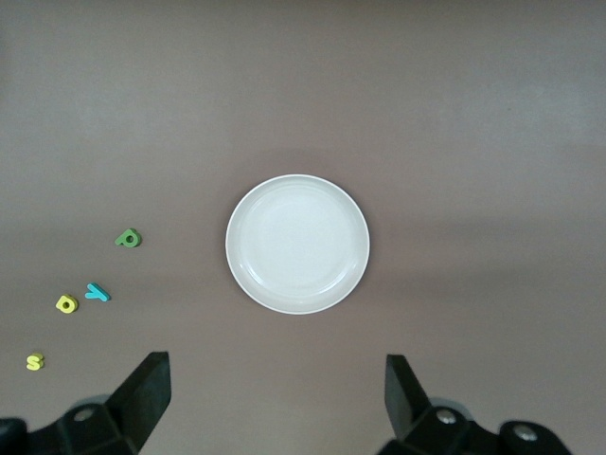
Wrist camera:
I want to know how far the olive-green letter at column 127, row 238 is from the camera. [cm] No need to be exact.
About 53 cm
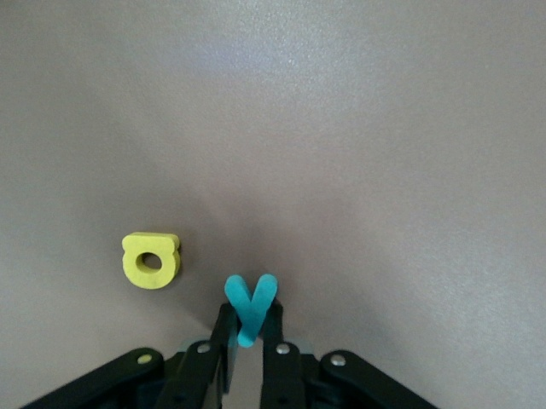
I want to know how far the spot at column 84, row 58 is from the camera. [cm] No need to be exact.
About 14 cm
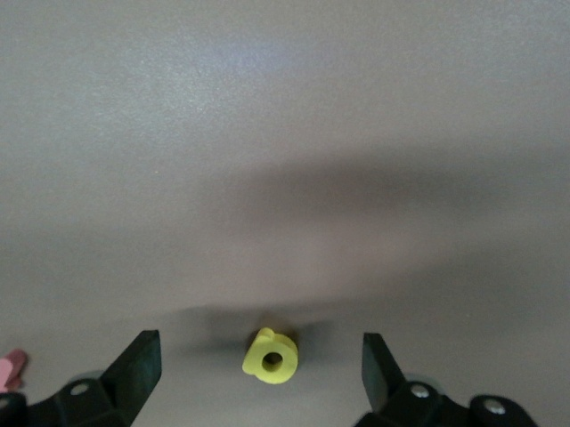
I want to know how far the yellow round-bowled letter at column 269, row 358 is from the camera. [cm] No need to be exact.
About 18 cm
